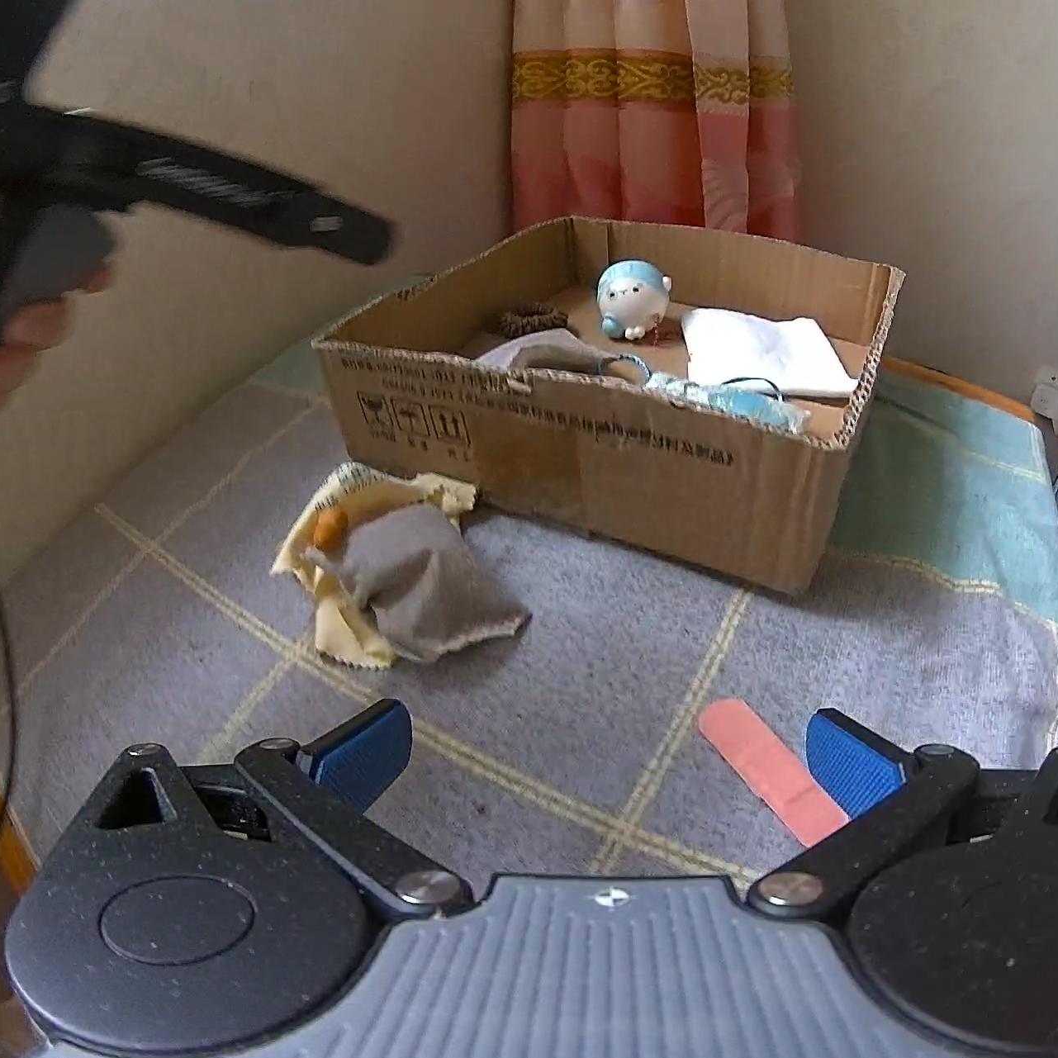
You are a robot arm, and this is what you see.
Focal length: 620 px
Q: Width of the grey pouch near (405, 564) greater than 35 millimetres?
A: Yep
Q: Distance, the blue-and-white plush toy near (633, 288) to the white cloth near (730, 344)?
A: About 70 millimetres
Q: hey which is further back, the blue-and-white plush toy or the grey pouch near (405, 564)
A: The blue-and-white plush toy
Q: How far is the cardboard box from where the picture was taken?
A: About 221 millimetres
